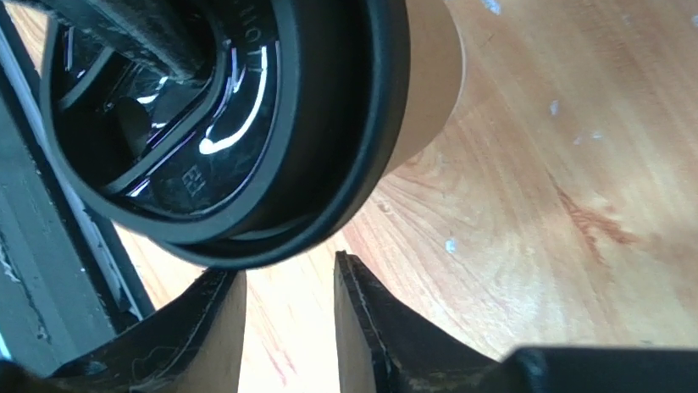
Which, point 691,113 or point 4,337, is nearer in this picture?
point 691,113

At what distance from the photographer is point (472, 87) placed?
0.181 m

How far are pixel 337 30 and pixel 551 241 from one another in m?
0.114

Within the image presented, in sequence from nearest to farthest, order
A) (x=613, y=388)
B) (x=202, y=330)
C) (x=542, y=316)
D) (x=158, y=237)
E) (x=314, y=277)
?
(x=613, y=388) < (x=202, y=330) < (x=158, y=237) < (x=542, y=316) < (x=314, y=277)

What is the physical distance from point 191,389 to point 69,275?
0.275 metres

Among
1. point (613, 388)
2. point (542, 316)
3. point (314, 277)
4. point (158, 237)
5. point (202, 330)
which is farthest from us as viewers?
point (314, 277)

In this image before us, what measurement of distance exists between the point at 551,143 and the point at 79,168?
134 millimetres

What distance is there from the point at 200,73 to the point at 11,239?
29.5 centimetres

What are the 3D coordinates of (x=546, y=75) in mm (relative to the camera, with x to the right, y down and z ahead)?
(58, -36, 170)

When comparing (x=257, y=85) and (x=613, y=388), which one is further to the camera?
(x=257, y=85)

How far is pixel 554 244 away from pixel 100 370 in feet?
0.480

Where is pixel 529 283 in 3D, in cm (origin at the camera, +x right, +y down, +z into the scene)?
(5.8, 2.8, 18.4)

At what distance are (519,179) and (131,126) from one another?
0.120m

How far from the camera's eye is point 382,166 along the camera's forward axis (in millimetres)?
104

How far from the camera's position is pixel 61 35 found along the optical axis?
4.42 inches

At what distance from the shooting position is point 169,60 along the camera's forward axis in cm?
9.6

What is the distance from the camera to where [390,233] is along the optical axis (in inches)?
8.02

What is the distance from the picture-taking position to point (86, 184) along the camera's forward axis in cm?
11.2

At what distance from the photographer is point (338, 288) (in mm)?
122

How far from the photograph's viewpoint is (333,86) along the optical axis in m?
0.095

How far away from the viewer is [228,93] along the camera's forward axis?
98 mm

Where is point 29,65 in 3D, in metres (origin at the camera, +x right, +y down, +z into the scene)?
(-0.182, -0.075, 0.293)

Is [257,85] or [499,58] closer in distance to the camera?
[257,85]
